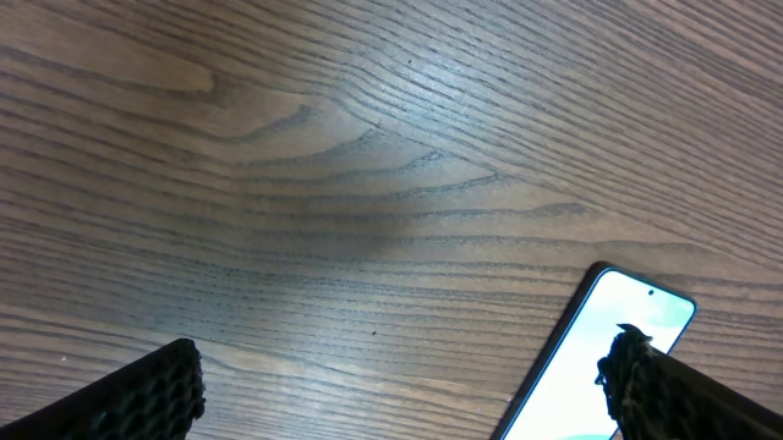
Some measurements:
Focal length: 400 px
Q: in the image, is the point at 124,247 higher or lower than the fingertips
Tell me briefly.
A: In the image, the point at 124,247 appears higher than the fingertips.
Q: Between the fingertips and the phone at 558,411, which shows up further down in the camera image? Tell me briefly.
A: In the camera image, the phone at 558,411 appears further down.
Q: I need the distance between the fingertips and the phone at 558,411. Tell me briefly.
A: 19.4 cm, roughly.
